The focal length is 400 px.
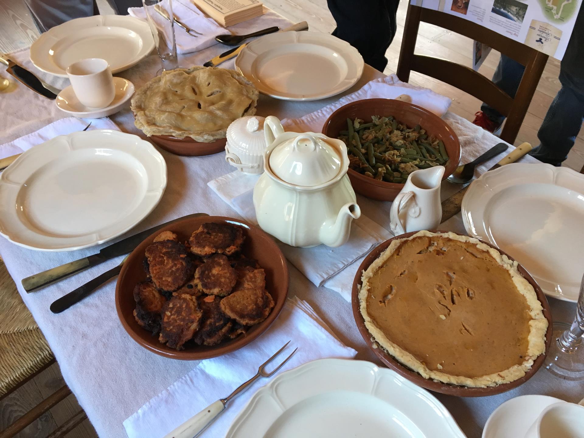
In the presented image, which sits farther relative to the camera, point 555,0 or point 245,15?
point 245,15

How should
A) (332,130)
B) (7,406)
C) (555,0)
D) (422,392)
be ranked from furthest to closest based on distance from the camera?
(7,406)
(555,0)
(332,130)
(422,392)

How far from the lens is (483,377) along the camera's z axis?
536mm

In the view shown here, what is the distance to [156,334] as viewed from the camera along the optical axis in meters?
0.61

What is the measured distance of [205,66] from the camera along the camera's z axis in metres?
1.15

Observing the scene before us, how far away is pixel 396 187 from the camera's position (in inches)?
31.0

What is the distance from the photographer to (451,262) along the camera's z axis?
0.67 meters

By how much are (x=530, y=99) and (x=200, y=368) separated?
3.86ft

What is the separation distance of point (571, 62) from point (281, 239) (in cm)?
139

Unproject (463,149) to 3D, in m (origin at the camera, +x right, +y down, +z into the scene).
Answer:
(0.42, -0.17, 0.98)

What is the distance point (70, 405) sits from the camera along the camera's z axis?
1.32m

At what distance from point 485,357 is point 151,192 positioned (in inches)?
26.5

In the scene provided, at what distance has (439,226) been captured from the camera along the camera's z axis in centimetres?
80

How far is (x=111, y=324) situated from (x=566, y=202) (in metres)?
0.89

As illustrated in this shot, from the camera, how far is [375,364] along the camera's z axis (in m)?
0.57

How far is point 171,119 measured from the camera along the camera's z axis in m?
0.93

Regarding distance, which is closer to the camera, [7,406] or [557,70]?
[7,406]

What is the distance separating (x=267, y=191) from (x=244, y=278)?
16 centimetres

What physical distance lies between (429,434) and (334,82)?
3.07 ft

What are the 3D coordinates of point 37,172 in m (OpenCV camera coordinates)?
(-0.56, -0.10, 0.88)

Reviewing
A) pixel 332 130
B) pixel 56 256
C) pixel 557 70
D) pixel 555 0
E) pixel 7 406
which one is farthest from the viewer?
pixel 557 70

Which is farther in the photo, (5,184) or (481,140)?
(481,140)

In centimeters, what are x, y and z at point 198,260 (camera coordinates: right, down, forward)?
(-17, 7, 71)
